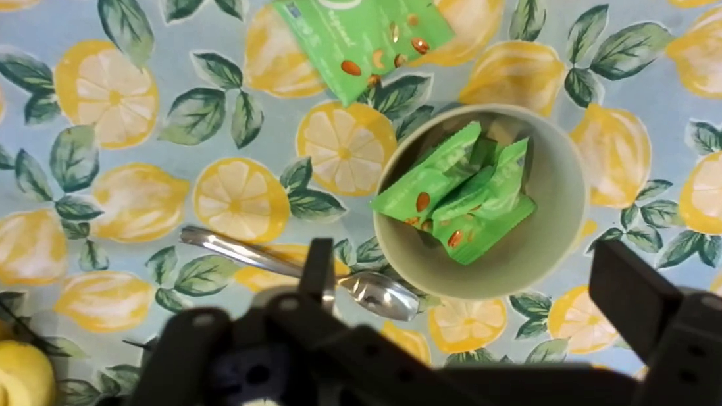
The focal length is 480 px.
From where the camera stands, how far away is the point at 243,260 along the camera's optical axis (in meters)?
0.40

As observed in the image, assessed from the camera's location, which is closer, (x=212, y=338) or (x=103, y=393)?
(x=212, y=338)

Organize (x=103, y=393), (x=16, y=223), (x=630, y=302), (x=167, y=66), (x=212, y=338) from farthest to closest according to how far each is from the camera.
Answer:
(x=103, y=393) > (x=16, y=223) > (x=167, y=66) > (x=630, y=302) > (x=212, y=338)

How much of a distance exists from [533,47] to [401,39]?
0.315ft

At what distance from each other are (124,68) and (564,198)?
32.6cm

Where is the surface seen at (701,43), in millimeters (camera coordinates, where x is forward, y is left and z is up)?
(337, -243, 114)

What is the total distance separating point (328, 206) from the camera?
0.39 meters

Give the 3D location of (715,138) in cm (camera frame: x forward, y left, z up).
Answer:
(36.6, -27.4, 5.0)

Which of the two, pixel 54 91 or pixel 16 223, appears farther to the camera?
pixel 16 223

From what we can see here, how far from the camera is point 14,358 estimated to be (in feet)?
1.40

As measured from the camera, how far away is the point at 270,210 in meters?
0.39

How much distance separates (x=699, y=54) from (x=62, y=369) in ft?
1.96

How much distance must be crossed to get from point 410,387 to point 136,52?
34.1 centimetres

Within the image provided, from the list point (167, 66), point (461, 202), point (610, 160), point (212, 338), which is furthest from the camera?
point (610, 160)

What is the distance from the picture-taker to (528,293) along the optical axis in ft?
1.39

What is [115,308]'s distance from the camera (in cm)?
43.2

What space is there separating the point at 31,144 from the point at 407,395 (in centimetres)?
39.8

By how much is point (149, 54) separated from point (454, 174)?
0.755 feet

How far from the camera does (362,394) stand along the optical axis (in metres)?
0.09

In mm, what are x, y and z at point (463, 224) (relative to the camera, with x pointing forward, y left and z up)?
(350, -75, -16)

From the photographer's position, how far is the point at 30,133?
1.215 feet

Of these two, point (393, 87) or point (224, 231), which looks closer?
point (393, 87)

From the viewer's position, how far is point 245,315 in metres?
0.12
